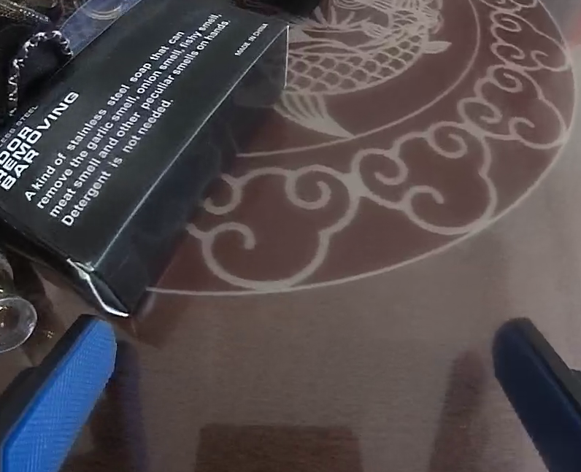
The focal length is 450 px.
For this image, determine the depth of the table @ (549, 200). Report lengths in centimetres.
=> Approx. 14.7 cm.
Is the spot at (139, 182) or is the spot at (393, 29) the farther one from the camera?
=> The spot at (393, 29).
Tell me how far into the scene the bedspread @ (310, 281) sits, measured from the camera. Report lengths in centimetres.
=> Can't see any bedspread.
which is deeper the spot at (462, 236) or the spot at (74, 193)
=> The spot at (462, 236).
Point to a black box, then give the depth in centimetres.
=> (133, 142), 11.1 cm
